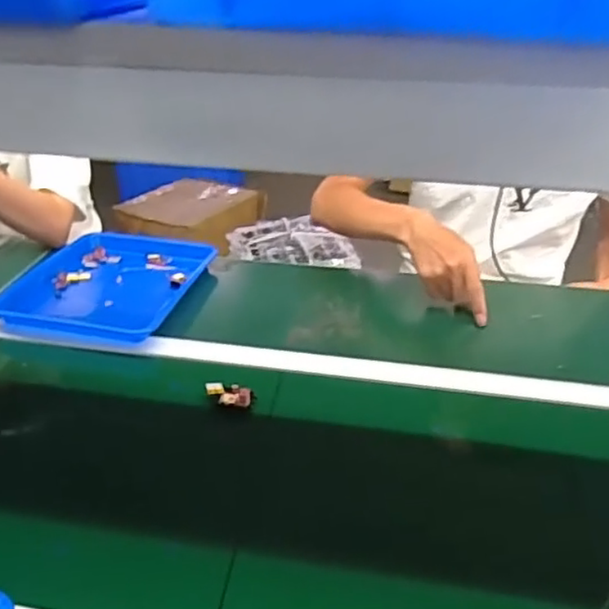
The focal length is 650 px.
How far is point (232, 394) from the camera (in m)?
0.755
